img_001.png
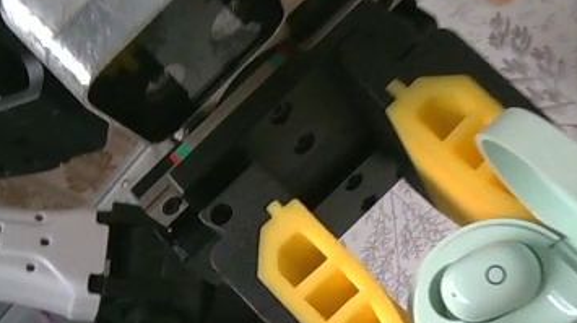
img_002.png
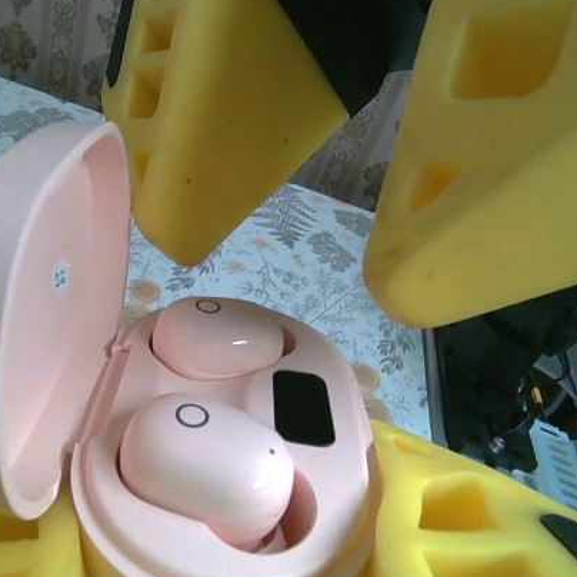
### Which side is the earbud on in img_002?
left

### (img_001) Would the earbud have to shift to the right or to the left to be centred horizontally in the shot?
left

